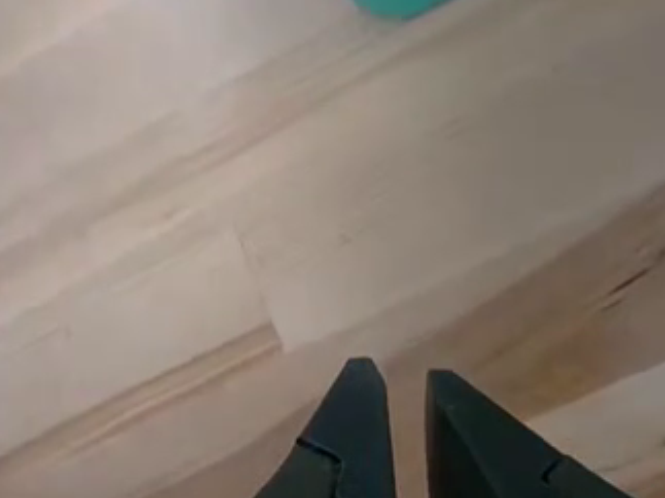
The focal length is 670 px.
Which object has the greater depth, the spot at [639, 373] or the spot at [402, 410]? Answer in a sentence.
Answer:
Of the pair the spot at [639, 373] and the spot at [402, 410], the one farther out is the spot at [639, 373].
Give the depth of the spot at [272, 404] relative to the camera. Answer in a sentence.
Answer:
Looking through the camera, the spot at [272, 404] is about 19.9 centimetres away.
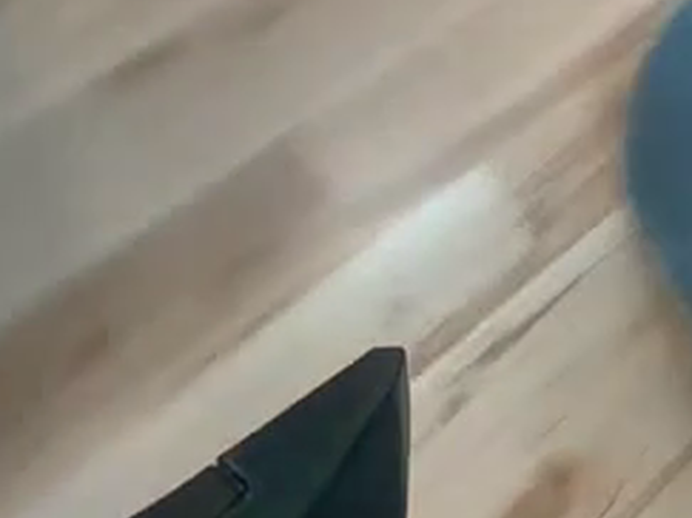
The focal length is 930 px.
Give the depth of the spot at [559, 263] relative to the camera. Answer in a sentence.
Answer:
Looking through the camera, the spot at [559, 263] is about 32.3 centimetres away.
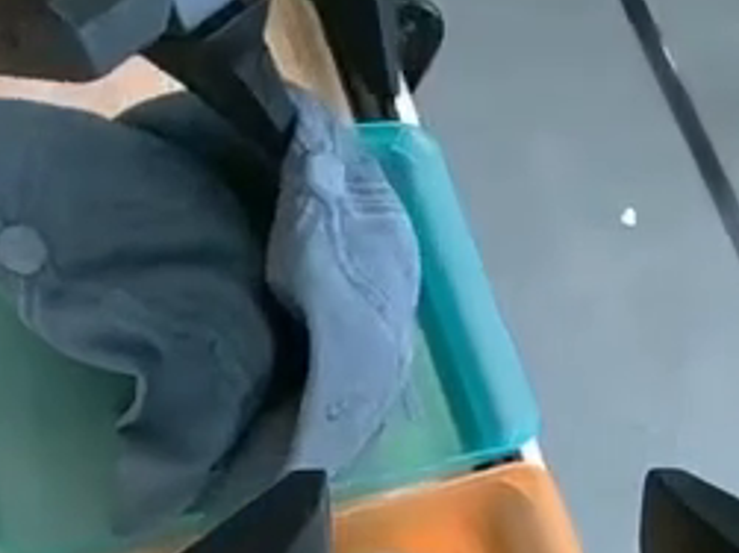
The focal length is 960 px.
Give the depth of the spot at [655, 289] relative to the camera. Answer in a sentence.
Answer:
Looking through the camera, the spot at [655, 289] is about 187.7 centimetres away.
